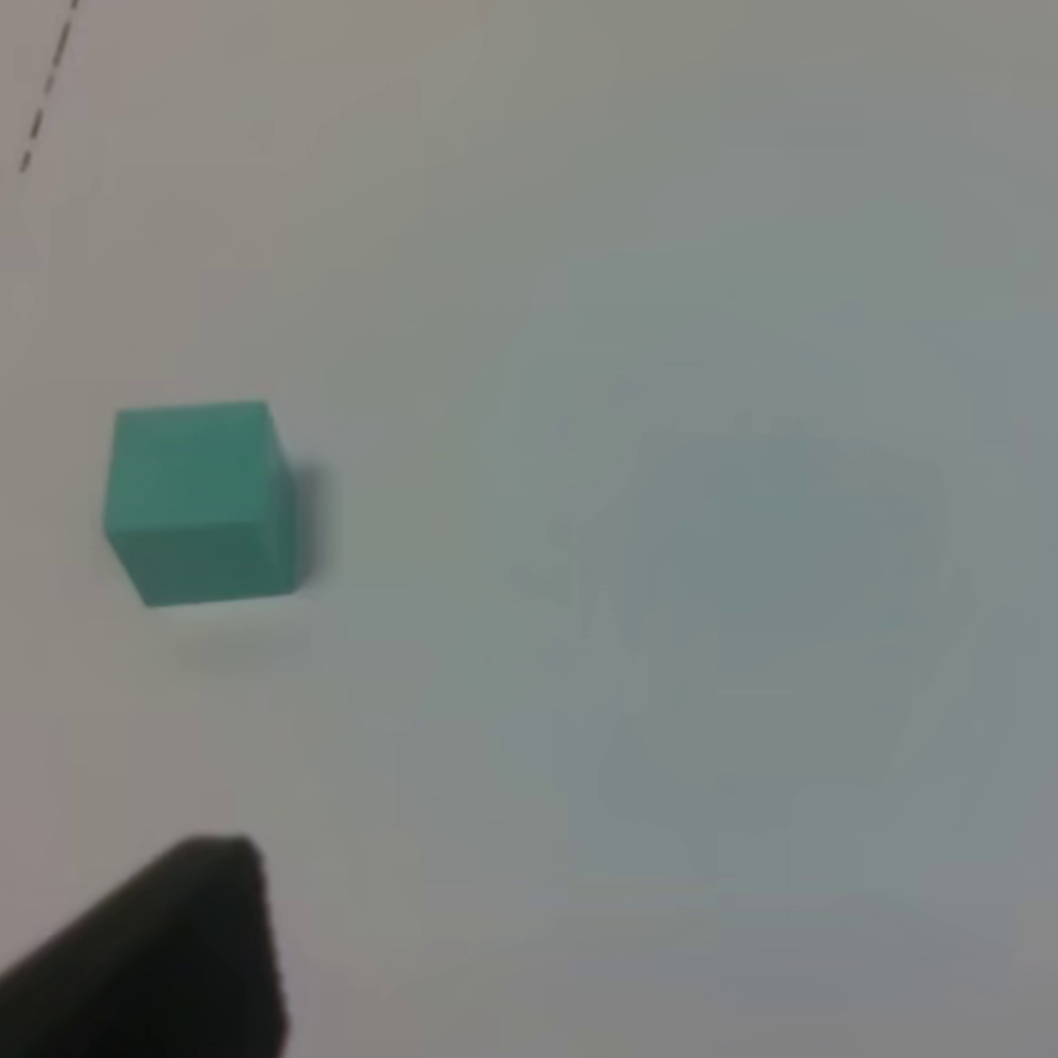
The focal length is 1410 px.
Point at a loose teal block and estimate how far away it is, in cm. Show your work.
Location: (200, 501)
Endpoints: (201, 406), (216, 600)
Size in the image = sqrt((216 - 201)**2 + (600 - 406)**2) = 195 px
Physical size ~ 5.5 cm
Distance from the camera = focal length * physical size / size in the image = 1410 * 5.5 / 195 = 39.8 cm
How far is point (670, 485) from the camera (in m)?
0.439
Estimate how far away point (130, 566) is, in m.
0.388
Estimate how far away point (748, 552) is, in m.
0.426
